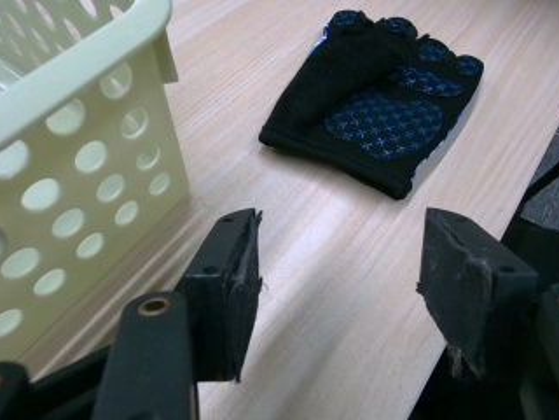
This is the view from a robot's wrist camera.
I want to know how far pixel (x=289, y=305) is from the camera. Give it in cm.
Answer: roughly 13.7 centimetres
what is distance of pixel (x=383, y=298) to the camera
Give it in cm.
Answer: roughly 13.7 centimetres
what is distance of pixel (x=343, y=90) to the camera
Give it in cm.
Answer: roughly 17.6 centimetres
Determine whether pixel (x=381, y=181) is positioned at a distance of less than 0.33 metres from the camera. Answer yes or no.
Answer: yes
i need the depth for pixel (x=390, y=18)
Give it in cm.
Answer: roughly 21.4 centimetres
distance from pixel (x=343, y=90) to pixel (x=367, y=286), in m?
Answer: roughly 0.092 metres
